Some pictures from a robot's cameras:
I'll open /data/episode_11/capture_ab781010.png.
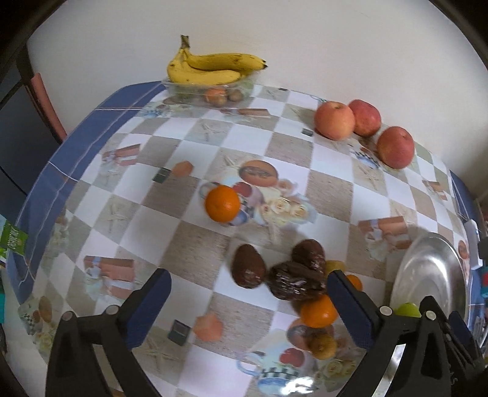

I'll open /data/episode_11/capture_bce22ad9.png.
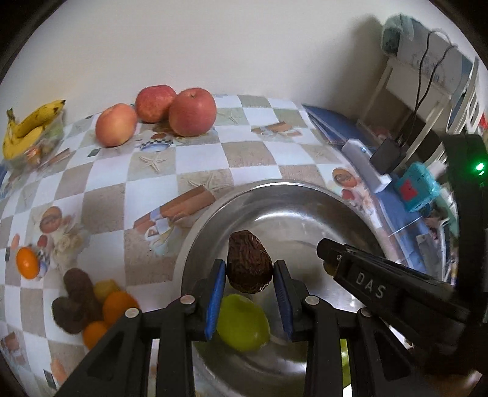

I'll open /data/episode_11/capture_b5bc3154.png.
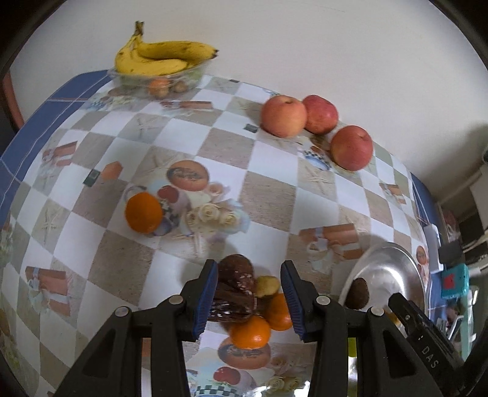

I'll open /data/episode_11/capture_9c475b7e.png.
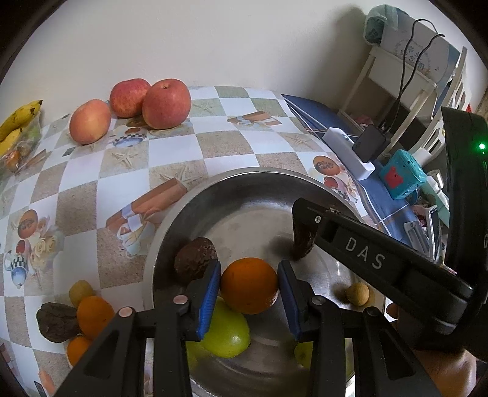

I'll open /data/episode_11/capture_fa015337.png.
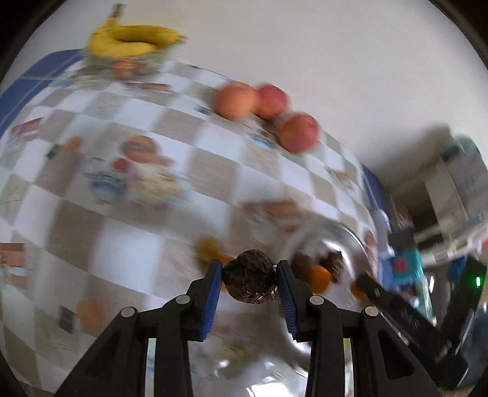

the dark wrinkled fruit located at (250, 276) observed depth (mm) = 106
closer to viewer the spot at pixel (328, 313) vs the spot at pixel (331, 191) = spot at pixel (328, 313)
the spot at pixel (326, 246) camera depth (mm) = 278
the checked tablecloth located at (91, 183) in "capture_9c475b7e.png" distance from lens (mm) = 162
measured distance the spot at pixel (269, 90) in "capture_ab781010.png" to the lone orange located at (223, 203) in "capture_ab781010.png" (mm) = 332
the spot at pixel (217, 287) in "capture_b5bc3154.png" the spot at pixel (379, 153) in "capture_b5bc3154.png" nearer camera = spot at pixel (217, 287) in "capture_b5bc3154.png"
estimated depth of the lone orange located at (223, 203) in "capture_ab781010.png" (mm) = 188
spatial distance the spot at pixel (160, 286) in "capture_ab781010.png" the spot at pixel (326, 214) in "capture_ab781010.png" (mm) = 197
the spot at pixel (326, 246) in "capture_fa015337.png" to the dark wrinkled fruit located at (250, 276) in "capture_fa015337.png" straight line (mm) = 213
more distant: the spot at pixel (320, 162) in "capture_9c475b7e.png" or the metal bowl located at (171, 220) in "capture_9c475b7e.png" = spot at pixel (320, 162) in "capture_9c475b7e.png"
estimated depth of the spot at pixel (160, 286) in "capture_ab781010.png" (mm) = 89
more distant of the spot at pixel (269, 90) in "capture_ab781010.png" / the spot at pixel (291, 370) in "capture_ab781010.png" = spot at pixel (269, 90) in "capture_ab781010.png"
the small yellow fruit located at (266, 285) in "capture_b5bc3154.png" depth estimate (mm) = 162
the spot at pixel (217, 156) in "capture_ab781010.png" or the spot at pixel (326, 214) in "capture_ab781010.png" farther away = spot at pixel (217, 156) in "capture_ab781010.png"
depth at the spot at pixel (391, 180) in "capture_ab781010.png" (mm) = 243
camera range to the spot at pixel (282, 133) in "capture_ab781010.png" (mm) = 278
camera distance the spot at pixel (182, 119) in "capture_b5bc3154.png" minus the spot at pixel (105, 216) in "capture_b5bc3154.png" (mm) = 79
